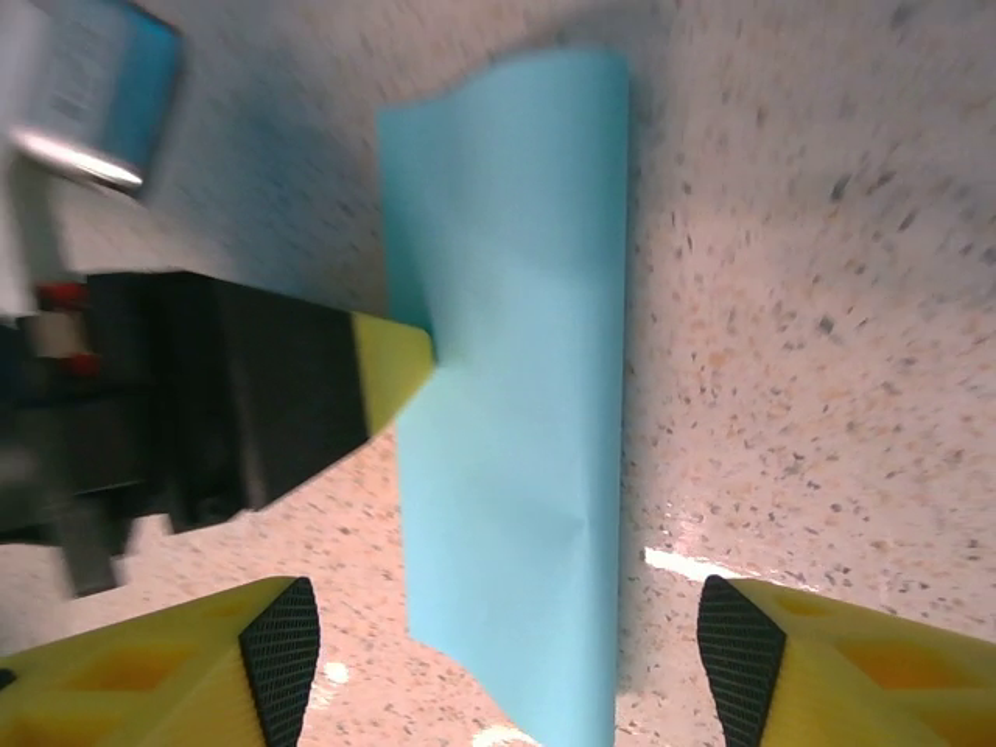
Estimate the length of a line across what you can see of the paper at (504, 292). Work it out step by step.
Physical size ~ 20.1 cm
Endpoints: (504, 64), (504, 710)
Size in pixels = 710 - 64 = 646 px
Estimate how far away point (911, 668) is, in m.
0.07
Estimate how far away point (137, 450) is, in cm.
12.6
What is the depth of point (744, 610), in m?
0.08
